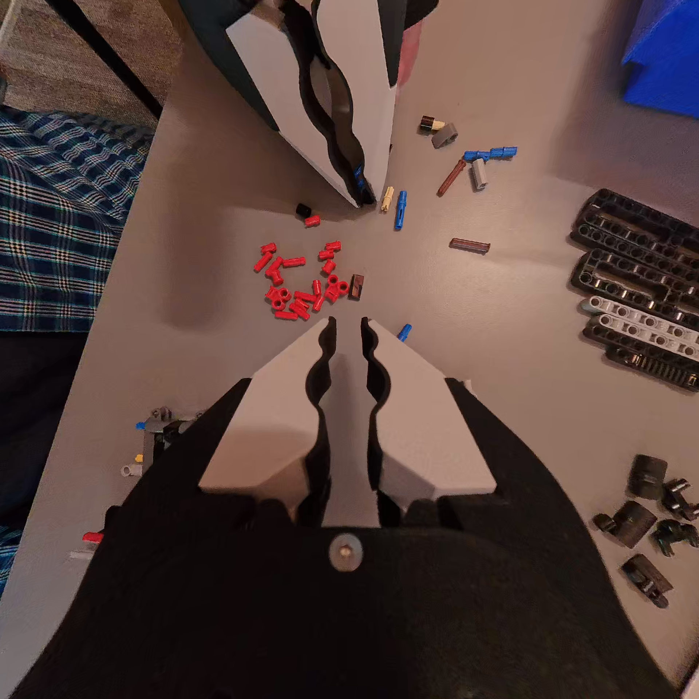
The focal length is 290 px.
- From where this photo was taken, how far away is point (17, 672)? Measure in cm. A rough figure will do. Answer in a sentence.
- In this image, the depth of point (17, 672) is roughly 21 cm.
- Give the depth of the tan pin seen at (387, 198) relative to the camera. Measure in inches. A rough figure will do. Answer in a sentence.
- From the viewpoint of this photo, the tan pin seen at (387, 198) is 8 in away.
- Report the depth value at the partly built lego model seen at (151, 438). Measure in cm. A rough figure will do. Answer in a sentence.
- In this image, the depth of the partly built lego model seen at (151, 438) is roughly 20 cm.
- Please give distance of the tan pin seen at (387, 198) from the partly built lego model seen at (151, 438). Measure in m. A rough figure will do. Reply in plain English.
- Straight-line distance, the tan pin seen at (387, 198) to the partly built lego model seen at (151, 438): 0.23 m.
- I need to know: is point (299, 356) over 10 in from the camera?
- No
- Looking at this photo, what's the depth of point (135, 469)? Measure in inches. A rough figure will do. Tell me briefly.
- Measured from the camera, point (135, 469) is 8 in away.
